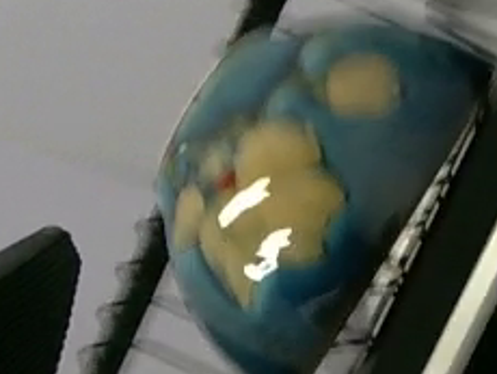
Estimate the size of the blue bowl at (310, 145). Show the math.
Actual size: about 9.4 cm
Edges: (200, 321), (383, 24)
Apparent size = sqrt((383 - 200)^2 + (321 - 24)^2) = 349 px
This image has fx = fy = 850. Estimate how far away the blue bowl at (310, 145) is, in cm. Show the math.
Distance from the camera = focal length * actual size / apparent size = 850 * 9.4 / 349 = 22.9 cm
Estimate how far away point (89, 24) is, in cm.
55.9
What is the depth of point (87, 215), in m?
0.65
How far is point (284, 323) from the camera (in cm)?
21.4
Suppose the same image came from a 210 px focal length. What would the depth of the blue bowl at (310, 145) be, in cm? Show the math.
Distance from the camera = focal length * actual size / apparent size = 210 * 9.4 / 349 = 5.7 cm
